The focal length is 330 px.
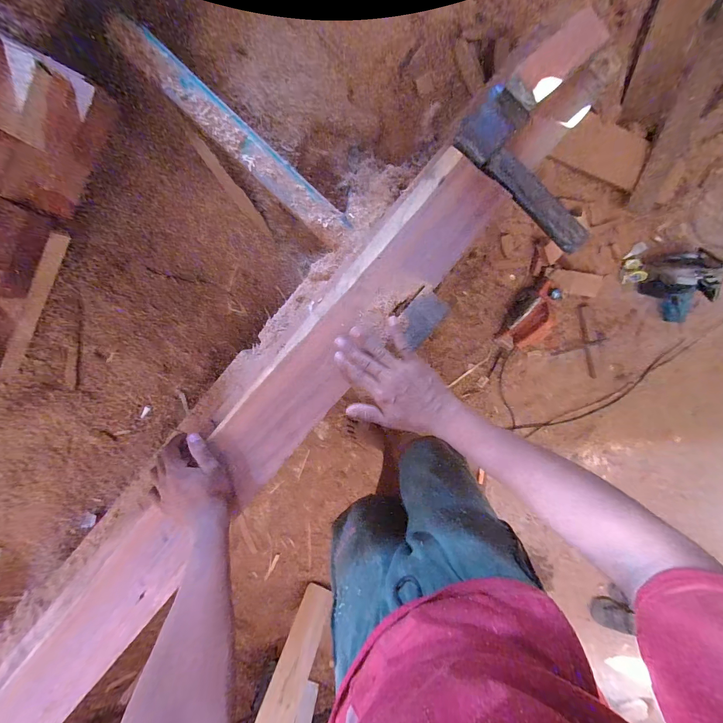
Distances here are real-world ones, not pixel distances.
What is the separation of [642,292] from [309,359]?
4.228ft

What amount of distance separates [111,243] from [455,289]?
100.5cm

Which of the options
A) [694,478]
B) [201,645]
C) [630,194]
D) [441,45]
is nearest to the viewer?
[201,645]

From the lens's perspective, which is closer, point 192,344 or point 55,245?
point 55,245

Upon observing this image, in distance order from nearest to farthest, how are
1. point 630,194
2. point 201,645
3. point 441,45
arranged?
point 201,645, point 441,45, point 630,194

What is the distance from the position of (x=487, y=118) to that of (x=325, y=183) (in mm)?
435

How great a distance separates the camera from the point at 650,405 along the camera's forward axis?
49.76 inches

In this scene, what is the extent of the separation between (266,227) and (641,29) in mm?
1202

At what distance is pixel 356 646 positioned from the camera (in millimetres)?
449

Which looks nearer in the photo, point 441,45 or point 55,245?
point 55,245

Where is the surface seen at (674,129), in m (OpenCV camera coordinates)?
(0.975, -0.721, 1.036)

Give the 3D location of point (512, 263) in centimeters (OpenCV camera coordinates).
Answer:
(53.4, -34.3, 117.1)

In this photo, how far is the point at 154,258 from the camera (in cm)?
88.2

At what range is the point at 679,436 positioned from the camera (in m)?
1.267

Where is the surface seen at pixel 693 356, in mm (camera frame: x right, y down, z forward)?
(1272, -20, 1266)

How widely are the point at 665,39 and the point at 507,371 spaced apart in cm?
102.6

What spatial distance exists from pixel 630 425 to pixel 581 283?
0.583 m

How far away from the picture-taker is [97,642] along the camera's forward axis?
1.664 feet

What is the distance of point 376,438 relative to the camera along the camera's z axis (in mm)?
1243

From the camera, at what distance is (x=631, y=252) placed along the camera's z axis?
1.248 meters

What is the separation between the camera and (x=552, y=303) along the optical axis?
1.135 metres

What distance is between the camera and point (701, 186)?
117.5cm

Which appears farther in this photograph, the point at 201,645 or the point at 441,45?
the point at 441,45
